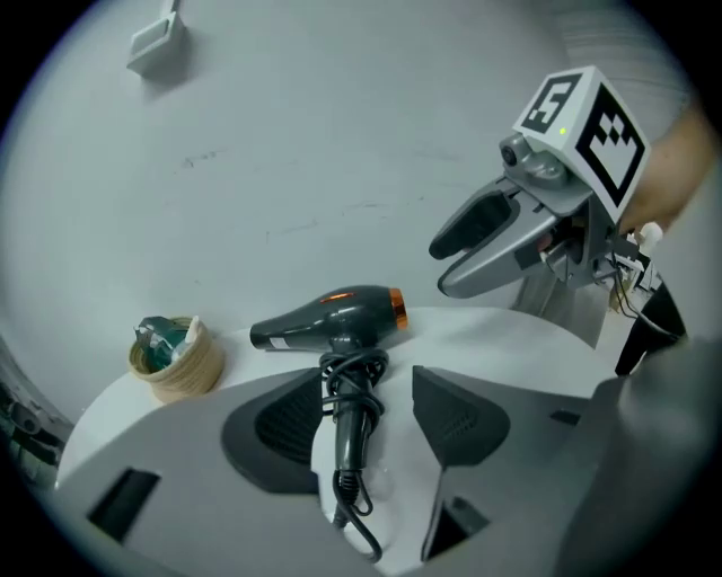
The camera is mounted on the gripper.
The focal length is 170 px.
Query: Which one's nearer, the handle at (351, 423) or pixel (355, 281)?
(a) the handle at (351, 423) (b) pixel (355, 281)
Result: (a) the handle at (351, 423)
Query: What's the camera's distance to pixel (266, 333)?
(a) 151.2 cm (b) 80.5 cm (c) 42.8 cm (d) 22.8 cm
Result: (d) 22.8 cm
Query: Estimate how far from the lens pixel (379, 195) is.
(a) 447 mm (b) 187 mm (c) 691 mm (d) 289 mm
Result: (d) 289 mm
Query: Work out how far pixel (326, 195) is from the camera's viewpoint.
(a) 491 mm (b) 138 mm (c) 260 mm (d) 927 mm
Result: (c) 260 mm
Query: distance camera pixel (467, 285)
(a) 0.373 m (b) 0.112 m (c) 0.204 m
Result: (b) 0.112 m
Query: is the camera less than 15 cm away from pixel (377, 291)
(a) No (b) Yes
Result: (a) No
